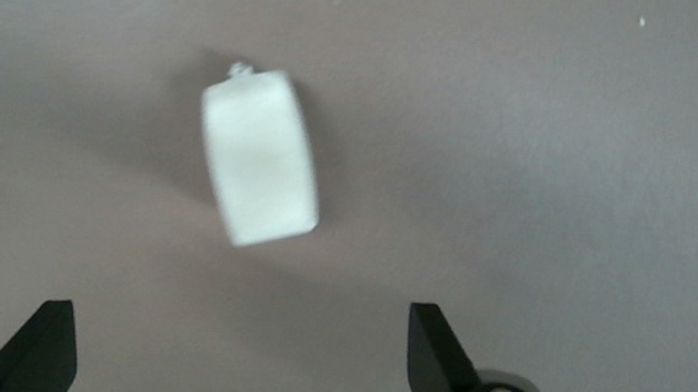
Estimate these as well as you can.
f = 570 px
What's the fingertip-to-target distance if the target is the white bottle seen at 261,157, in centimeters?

7.2 cm

